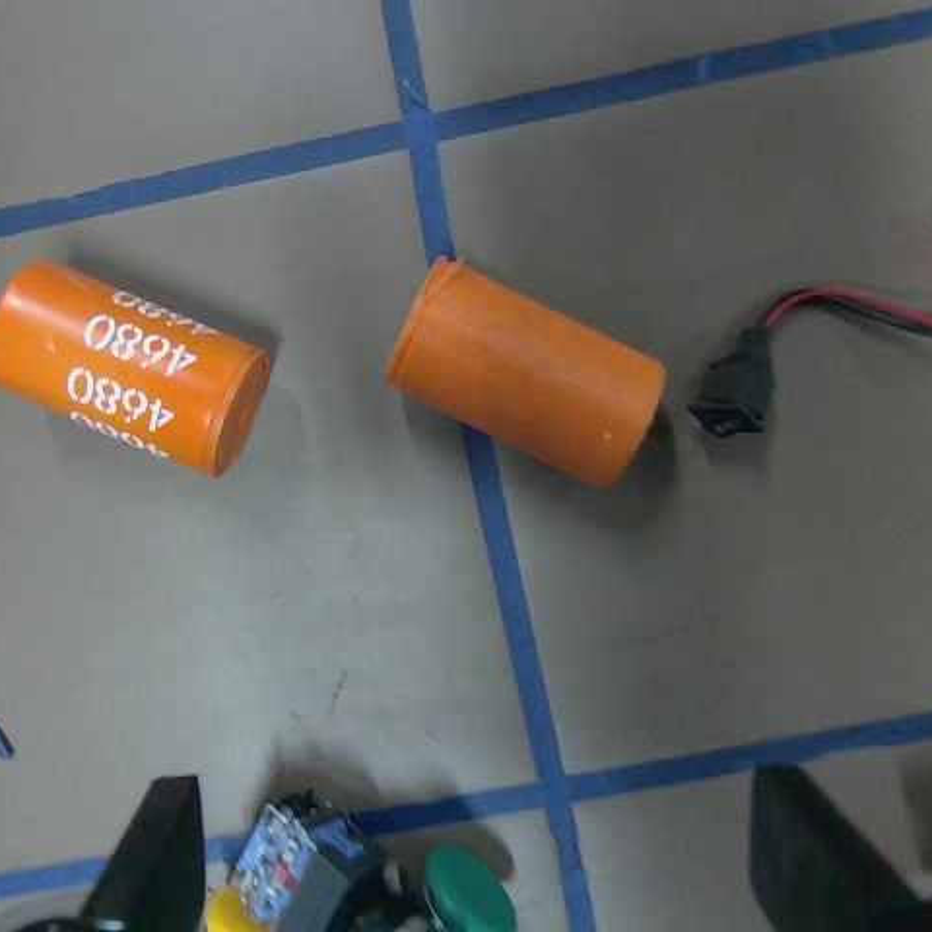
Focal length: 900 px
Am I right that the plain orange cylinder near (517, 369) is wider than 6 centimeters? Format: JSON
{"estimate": false}
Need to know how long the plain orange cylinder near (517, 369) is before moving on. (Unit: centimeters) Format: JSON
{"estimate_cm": 8}
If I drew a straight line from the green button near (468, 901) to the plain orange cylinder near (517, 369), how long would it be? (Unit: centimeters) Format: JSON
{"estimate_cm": 18}
